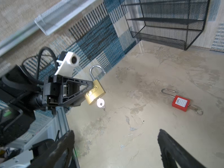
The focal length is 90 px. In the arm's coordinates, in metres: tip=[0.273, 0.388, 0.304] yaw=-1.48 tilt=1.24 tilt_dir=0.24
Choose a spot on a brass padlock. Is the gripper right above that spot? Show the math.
Brass padlock: at (95, 93)
Where the gripper would land: (153, 162)
Offset right in the image ≈ -0.072 m
Offset up in the image ≈ 0.106 m
Image right, in the arm's axes = (cos(yaw), sin(yaw)) = (cos(-1.48), sin(-1.48)) = (0.091, -0.996)
Image up, in the arm's axes = (-sin(yaw), cos(yaw)) = (0.996, 0.091)
Move = offset right × image right + offset up × image up = -0.072 × (0.091, -0.996) + 0.106 × (0.996, 0.091) = (0.099, 0.081) m
Target = tip + move = (0.273, 0.388) + (0.099, 0.081) = (0.372, 0.469) m
Distance to move = √(0.099² + 0.081²) = 0.128 m
Lined up (within 0.02 m)? 0.128 ≥ 0.02, so no
